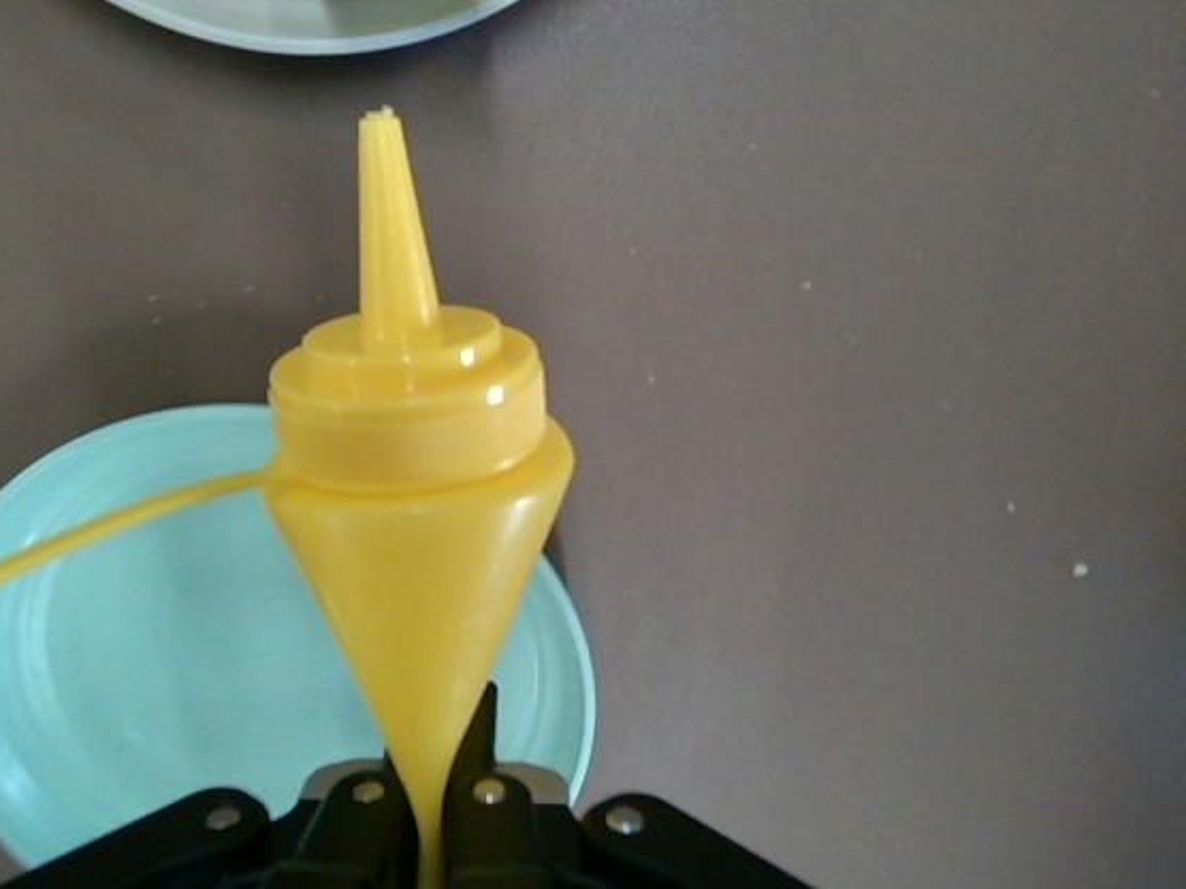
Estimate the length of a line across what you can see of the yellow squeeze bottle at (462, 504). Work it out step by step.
Real size ≈ 4.0 cm
Opposite edges: (297, 562), (569, 467)
Size in the image = √((569 − 297)² + (562 − 467)²) = 288 px
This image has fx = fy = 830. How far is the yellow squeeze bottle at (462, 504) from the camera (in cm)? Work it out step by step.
Distance from the camera = focal length × real size ÷ size in the image = 830 × 4.0 ÷ 288 = 11.5 cm
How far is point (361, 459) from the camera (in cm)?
10.7
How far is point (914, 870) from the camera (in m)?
0.320
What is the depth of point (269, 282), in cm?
23.7
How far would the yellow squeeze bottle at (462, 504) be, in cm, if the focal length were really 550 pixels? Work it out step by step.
Distance from the camera = focal length × real size ÷ size in the image = 550 × 4.0 ÷ 288 = 7.6 cm
